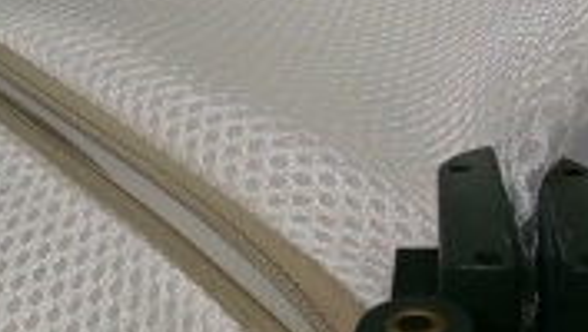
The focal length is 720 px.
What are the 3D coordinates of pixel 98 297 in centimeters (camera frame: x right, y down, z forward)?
(-3.6, 2.5, 14.7)

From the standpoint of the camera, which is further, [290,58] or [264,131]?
[290,58]

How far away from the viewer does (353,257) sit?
119 mm

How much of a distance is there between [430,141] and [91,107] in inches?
3.08

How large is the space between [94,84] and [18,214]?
3.4cm

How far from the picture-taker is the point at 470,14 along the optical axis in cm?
19.3

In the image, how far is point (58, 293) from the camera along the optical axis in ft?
0.498

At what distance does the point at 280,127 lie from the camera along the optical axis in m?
0.148

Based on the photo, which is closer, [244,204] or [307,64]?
[244,204]

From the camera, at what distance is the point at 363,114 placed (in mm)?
179

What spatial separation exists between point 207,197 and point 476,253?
0.074 meters

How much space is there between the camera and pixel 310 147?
0.141 meters

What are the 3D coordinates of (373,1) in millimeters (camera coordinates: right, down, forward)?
(23, -47, 207)

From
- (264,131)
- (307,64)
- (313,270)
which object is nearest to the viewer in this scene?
(313,270)

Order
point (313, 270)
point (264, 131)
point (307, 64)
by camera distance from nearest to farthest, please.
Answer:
point (313, 270) < point (264, 131) < point (307, 64)

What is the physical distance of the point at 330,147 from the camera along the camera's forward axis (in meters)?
0.141

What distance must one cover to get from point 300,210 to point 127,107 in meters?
0.061

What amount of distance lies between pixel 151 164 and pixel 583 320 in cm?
10.7

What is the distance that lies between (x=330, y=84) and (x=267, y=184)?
0.188 ft

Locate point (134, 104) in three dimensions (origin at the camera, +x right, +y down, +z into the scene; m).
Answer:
(-0.034, -0.014, 0.173)

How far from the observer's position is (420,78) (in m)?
0.185

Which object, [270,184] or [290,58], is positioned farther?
[290,58]

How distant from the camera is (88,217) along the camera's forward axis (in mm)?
163
